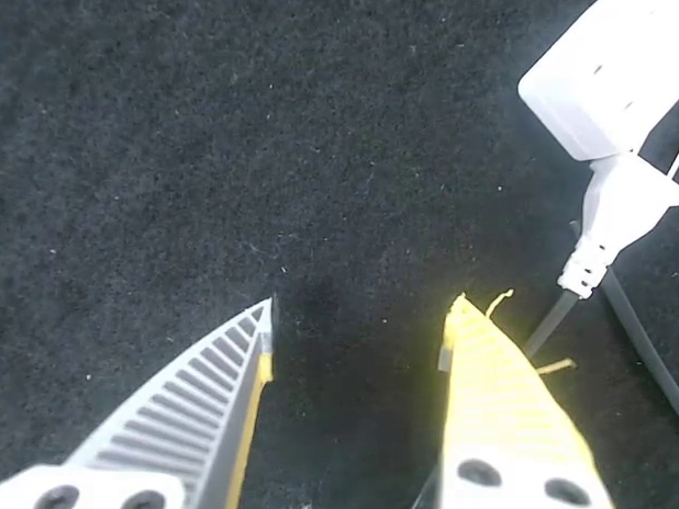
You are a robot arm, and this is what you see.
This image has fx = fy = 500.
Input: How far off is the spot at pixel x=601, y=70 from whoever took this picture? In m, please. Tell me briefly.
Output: Roughly 0.122 m from the viewpoint.
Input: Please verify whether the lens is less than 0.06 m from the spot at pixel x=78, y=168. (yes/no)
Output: no
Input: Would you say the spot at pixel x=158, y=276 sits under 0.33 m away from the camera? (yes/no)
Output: yes
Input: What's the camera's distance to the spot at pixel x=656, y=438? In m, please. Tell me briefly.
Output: Somewhere near 0.155 m.
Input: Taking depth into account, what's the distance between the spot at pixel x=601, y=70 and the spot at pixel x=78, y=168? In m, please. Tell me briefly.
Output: ~0.133 m
